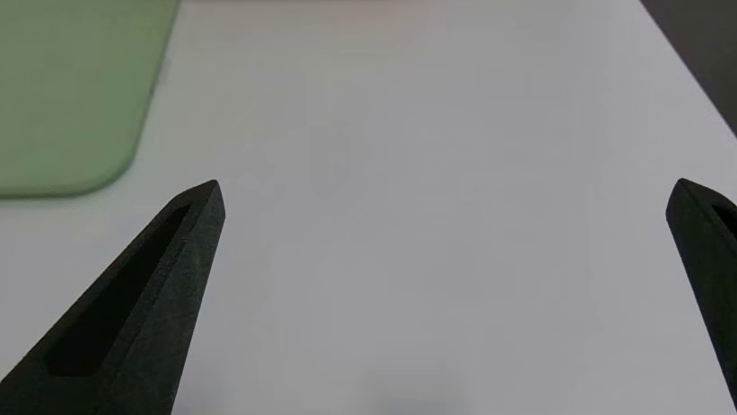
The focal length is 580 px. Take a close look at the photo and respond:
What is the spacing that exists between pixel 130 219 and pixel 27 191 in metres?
0.061

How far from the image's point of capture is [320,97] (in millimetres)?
398

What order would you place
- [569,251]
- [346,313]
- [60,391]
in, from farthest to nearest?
[569,251], [346,313], [60,391]

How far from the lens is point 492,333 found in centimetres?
27.8

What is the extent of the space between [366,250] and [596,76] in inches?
9.29

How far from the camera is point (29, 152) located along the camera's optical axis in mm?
352

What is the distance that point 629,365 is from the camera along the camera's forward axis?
26.7cm

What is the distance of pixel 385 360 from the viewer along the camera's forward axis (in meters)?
0.267

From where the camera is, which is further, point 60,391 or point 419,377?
point 419,377

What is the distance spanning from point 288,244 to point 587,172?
188 millimetres

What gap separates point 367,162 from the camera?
1.169ft

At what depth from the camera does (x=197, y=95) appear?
0.395 metres

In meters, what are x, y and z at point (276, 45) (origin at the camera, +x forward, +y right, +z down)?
(0.438, -0.067, -0.120)

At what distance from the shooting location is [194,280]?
0.349 ft

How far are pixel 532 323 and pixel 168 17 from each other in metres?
0.352

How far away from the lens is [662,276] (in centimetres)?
30.3

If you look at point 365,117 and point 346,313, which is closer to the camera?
point 346,313

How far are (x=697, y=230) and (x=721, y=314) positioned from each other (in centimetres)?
1.7

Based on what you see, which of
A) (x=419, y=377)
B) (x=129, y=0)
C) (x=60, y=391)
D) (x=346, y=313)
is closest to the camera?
(x=60, y=391)

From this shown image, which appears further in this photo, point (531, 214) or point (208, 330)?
point (531, 214)

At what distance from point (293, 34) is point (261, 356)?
0.269m

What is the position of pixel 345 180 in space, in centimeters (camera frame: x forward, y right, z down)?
(34.5, -1.3, -1.6)

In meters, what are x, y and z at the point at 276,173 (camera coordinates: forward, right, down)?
(0.347, -0.054, -0.020)
